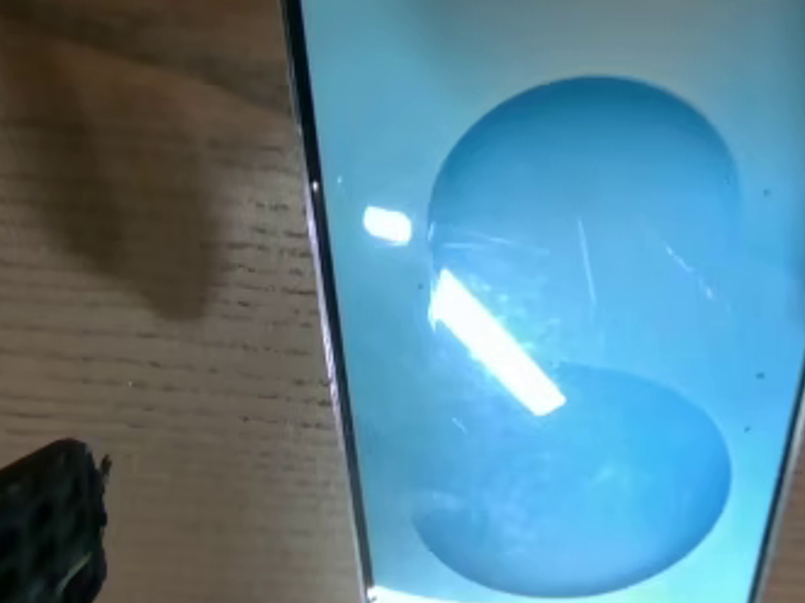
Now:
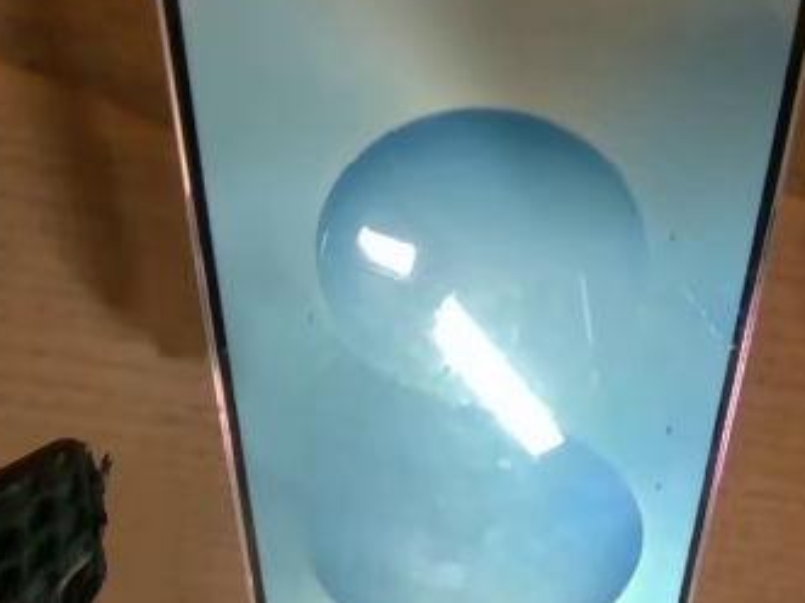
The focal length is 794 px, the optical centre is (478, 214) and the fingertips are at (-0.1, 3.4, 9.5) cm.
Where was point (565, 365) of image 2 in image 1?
[661, 321]
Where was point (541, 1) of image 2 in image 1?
out of view
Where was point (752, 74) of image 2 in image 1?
out of view
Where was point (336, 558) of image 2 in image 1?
[439, 517]
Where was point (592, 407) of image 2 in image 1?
[686, 359]
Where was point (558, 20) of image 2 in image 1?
out of view
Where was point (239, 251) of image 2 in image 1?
[353, 227]
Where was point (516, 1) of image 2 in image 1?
out of view
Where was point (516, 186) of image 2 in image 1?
[620, 152]
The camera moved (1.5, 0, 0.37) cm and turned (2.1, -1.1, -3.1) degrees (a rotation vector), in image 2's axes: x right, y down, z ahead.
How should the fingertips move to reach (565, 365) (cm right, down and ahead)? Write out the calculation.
In image 1: (661, 321)
Lens distortion: small
Without the rotation = (661, 321) rotated by (-2.1, 1.1, 3.1) degrees = (671, 362)
Shift in x = 671 - 565 = 106 px
Pixels from centre = 671 - 478 = 193 px
Depth = (focal length × move right - pixels from centre × move ahead) / shift = (794 × 1.5 - 193 × 0.37) / 106 = (1191 - 71.41) / 106 = 1119.59 / 106 = 10.6 cm
Right of the camera = (x - centre x) × depth / focal length = (565 - 478) × 10.6 / 794 = 1.2 cm
Down from the camera = (y - centre y) × depth / focal length = (365 - 214) × 10.6 / 794 = 2.0 cm
Offset = (right, down, depth) - fingertips = (1.2, 2.0, 10.6) - (-0.1, 3.4, 9.5) = (1.3, -1.4, 1.1) cm
Would the fingertips close on that exact spot? no
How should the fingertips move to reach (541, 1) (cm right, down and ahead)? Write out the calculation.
In image 1: out of view, so can't triangulate
Depth ≈ 8.4 cm
Right of the camera = (x - centre x) × depth / focal length = (541 - 478) × 8.4 / 794 = 0.7 cm
Down from the camera = (y - centre y) × depth / focal length = (1 - 214) × 8.4 / 794 = -2.3 cm
Offset = (right, down, depth) - fingertips = (0.7, -2.3, 8.4) - (-0.1, 3.4, 9.5) = (0.8, -5.7, -1.1) cm
Would the fingertips close on that exact spot? no
